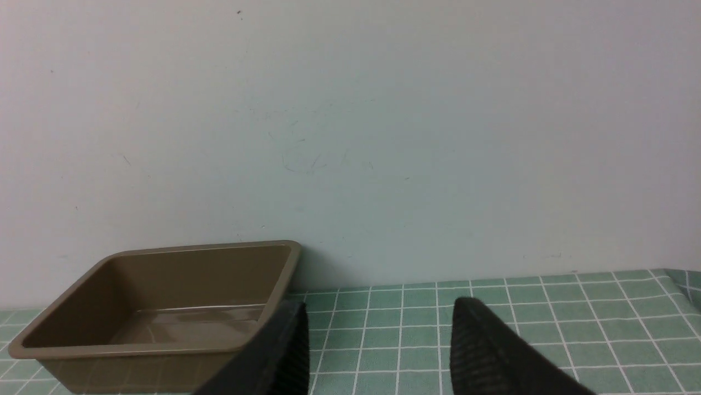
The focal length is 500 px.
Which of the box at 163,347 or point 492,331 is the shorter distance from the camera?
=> point 492,331
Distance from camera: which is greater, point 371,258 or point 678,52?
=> point 371,258
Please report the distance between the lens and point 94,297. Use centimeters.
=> 69.9 cm
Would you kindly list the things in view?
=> In view are an open brown bin, a green surface with pale grid lines, a pale wall and two dark gripper fingers.
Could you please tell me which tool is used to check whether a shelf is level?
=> A spirit level
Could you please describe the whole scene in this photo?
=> An open brown bin sits on the left of a green surface marked with a grid of pale lines. Behind it is a plain, pale wall with a few faint scuffs. Two dark gripper fingers reach in from the bottom edge.
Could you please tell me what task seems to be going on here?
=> No clear task can be seen, as the gripper's fingers are apart and hold nothing.
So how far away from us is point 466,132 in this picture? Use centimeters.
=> 63.4 cm
